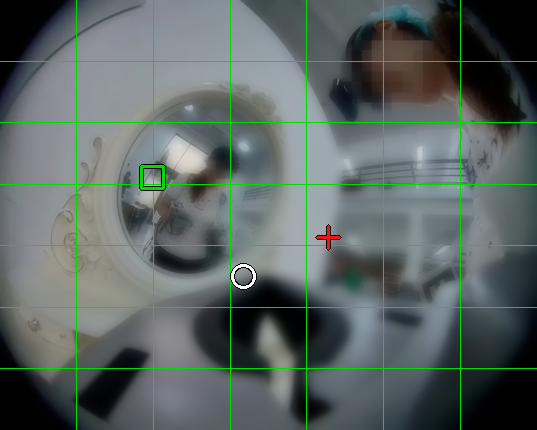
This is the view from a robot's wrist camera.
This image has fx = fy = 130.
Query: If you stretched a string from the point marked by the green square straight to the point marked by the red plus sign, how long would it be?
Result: Approximately 38.1 in
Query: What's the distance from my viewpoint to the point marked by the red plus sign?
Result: Approximately 33.2 in
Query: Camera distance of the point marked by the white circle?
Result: Approximately 14.1 in
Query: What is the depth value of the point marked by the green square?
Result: Approximately 9.4 in
